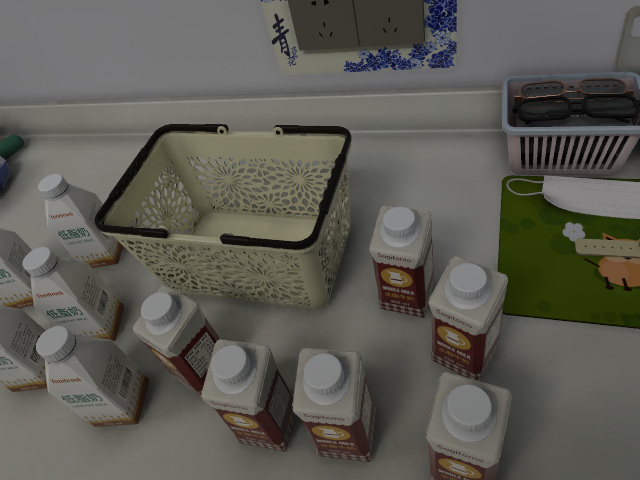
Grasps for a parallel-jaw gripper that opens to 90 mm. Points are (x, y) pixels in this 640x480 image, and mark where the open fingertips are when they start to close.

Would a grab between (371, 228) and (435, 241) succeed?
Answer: Yes

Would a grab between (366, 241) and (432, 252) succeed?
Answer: Yes

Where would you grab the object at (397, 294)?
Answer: [[364, 233], [439, 245]]

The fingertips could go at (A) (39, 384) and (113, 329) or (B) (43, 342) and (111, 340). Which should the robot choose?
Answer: B

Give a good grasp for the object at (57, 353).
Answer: [[47, 391], [76, 329]]

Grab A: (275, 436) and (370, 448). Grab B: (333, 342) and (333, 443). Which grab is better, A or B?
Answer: B

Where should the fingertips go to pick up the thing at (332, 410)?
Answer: [[285, 385], [375, 391]]

